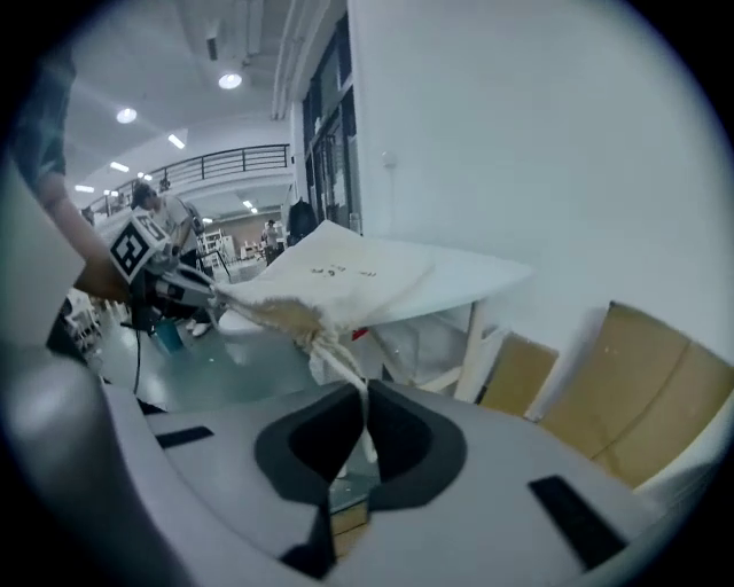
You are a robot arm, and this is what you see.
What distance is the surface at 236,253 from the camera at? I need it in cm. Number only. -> 465.2
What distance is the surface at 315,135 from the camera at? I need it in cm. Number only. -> 266.3
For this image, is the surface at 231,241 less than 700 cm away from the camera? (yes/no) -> Yes
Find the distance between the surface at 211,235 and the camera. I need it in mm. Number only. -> 4119
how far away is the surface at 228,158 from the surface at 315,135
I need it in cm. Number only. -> 352.3
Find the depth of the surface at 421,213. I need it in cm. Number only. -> 82.9
